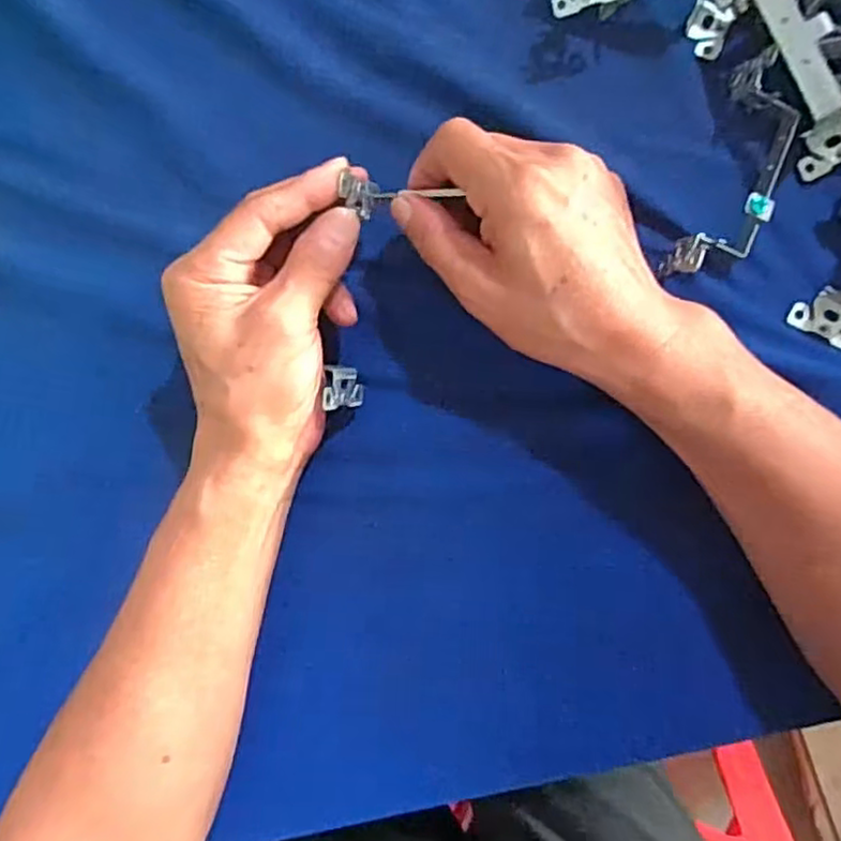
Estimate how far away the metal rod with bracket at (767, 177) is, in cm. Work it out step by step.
Edge pixels: (766, 49), (684, 275)
Real span ≈ 11.0 cm
Apparent span = √((766 - 684)² + (275 - 49)²) = 240 px
Focal length ≈ 700 px
Distance = focal length × real span / apparent span = 700 × 11.0 / 240 = 32.1 cm
